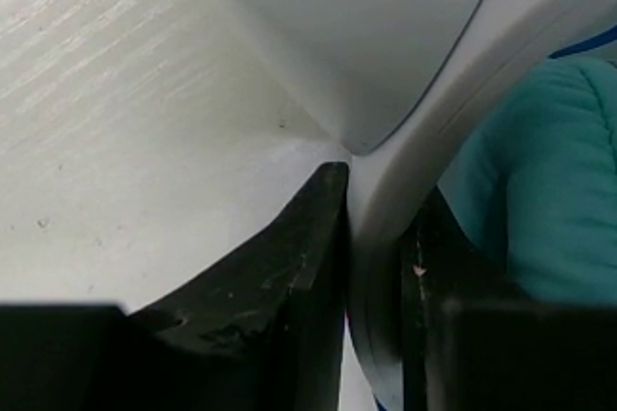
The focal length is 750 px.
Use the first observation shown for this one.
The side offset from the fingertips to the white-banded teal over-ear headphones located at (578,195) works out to 3.0cm to the right.
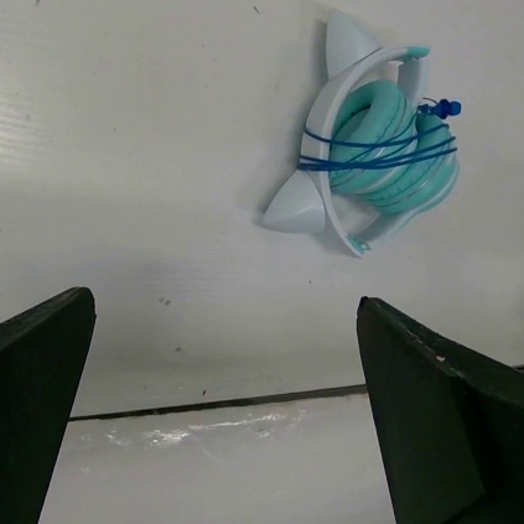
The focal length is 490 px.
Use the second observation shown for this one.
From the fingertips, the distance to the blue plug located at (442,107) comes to 31.2cm.
